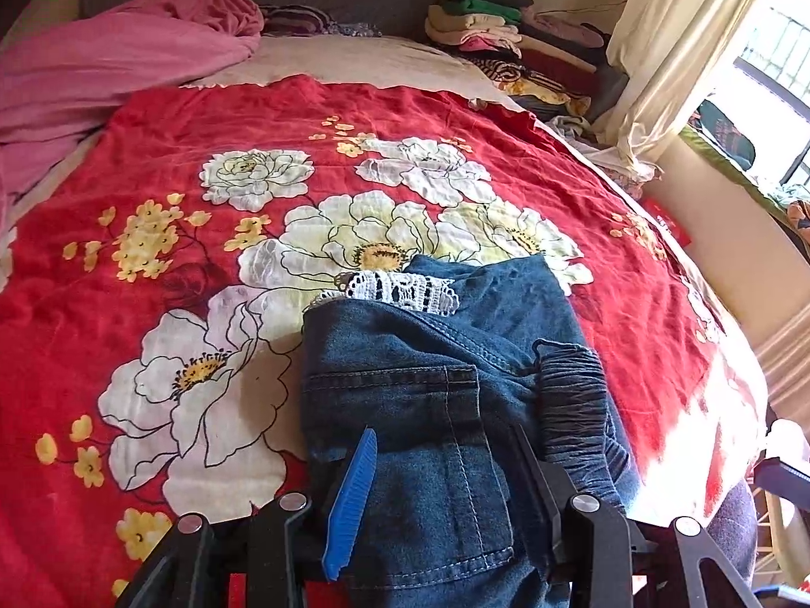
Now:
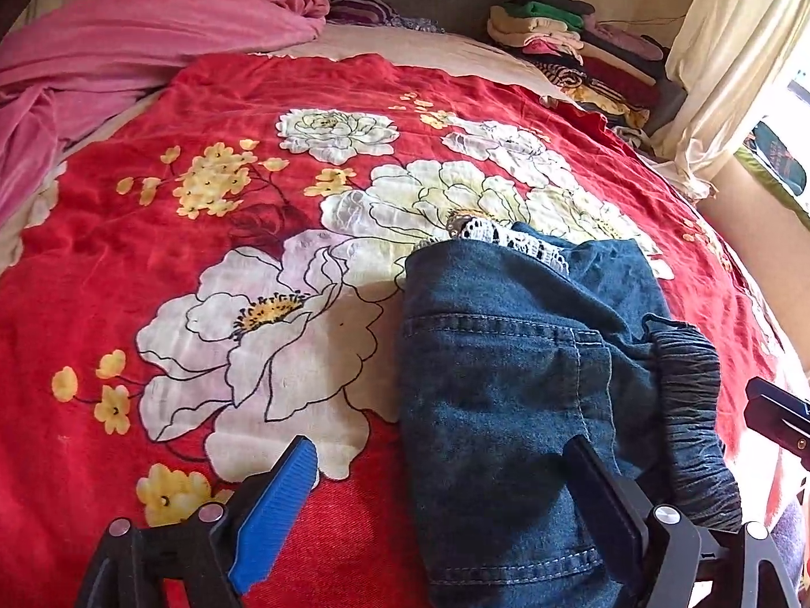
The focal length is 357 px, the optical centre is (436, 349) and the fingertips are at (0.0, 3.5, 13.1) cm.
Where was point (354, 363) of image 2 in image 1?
[270, 412]
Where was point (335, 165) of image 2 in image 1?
[252, 213]
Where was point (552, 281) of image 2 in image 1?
[421, 330]
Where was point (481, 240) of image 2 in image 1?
[358, 297]
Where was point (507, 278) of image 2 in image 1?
[379, 332]
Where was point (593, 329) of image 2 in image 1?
[471, 364]
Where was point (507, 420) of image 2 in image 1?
[388, 455]
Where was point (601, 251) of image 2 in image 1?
[498, 275]
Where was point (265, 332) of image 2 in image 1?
[198, 391]
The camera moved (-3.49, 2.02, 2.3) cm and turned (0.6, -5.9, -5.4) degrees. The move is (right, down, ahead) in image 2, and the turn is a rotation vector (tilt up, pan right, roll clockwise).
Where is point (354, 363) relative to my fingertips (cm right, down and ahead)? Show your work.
In image 1: (270, 412)
Lens distortion: too large to triangulate
Depth ≈ 14.8 cm
Right of the camera = (x - centre x) × depth / focal length = (354 - 436) × 14.8 / 357 = -3.4 cm
Down from the camera = (y - centre y) × depth / focal length = (363 - 349) × 14.8 / 357 = 0.6 cm
From the fingertips = (right, down, depth) - fingertips = (-3.4, 0.6, 14.8) - (0.0, 3.5, 13.1) = (-3.4, -2.9, 1.7) cm
Is that point where the fingertips would close? no
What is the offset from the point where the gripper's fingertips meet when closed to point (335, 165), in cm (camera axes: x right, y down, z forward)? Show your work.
In image 1: (252, 213)
Lens distortion: large, but it has little effect on this depth
Corrected for the turn = (252, 213) rotated by (-0.6, 5.9, 5.4) degrees = (309, 209)
Disparity in y = 209 - 165 = 44 px
Pixels from centre = 209 - 349 = -140 px
Depth = (focal length × move down - pixels from centre × move ahead) / disparity = (357 × 2.02 - (-140) × 2.3) / 44 = (721.14 - (-322)) / 44 = 1043.14 / 44 = 23.7 cm
Right of the camera ≈ -7.7 cm
Down from the camera ≈ -14.0 cm
From the fingertips = (right, down, depth) - fingertips = (-7.7, -14.0, 23.7) - (0.0, 3.5, 13.1) = (-7.7, -17.5, 10.6) cm
Is that point where the fingertips would close? no
